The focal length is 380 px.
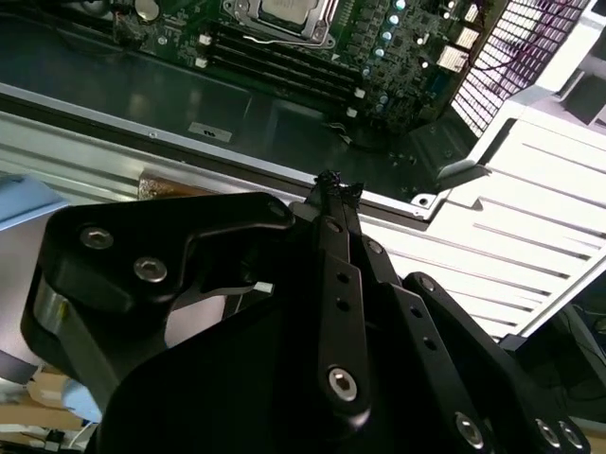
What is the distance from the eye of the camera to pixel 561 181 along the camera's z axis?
1.483 ft

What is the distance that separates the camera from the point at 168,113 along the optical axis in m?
0.280

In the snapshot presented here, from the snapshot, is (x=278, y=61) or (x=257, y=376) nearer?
(x=257, y=376)

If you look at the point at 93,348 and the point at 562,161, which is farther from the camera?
the point at 562,161

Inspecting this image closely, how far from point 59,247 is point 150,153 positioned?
190 millimetres

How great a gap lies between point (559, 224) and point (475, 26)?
31.4 centimetres

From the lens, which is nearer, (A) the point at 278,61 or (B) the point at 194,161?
(B) the point at 194,161

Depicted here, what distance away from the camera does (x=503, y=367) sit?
0.294 ft

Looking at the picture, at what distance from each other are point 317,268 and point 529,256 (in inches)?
21.40

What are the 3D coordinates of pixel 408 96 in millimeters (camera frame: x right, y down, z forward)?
(106, -128, 370)

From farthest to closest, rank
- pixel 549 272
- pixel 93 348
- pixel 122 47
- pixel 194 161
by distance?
pixel 549 272
pixel 122 47
pixel 194 161
pixel 93 348

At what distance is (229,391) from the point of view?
6.3 cm

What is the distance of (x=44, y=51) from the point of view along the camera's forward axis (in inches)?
11.60

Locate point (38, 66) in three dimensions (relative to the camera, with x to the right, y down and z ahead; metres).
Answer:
(-0.194, -0.117, 0.274)

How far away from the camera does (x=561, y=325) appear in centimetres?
182.9

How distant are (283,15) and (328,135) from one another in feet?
0.358

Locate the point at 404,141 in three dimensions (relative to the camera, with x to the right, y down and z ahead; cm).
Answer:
(9.5, -7.7, 34.5)

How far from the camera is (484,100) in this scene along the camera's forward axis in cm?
28.2

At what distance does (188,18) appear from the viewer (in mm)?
330

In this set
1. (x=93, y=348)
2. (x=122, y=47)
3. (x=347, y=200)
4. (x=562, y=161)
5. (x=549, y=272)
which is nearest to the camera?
(x=93, y=348)

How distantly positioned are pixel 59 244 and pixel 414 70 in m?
0.355

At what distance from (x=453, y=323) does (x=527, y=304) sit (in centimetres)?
58.9

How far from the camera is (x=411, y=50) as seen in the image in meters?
0.343
